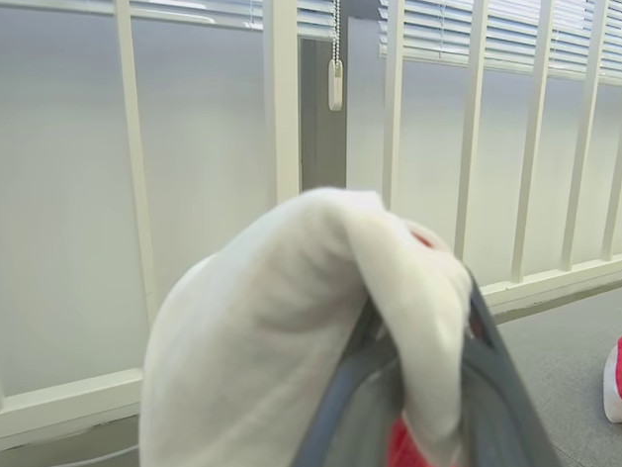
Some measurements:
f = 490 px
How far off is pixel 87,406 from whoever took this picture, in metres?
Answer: ~0.690 m
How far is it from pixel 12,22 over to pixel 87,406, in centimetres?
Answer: ~56.0 cm
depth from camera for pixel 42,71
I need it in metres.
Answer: ~0.814 m
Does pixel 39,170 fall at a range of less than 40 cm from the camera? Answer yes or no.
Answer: No
